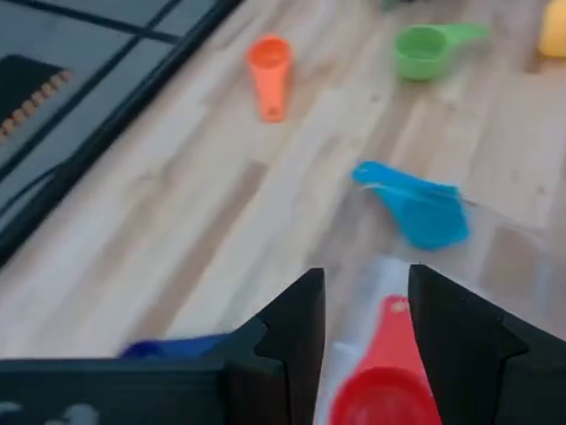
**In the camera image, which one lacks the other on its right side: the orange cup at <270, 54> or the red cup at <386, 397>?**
the red cup

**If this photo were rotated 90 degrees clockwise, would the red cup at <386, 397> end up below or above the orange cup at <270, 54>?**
below

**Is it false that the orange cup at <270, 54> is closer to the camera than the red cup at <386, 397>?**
yes

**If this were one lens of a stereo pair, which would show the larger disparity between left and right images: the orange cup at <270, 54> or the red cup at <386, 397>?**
the red cup

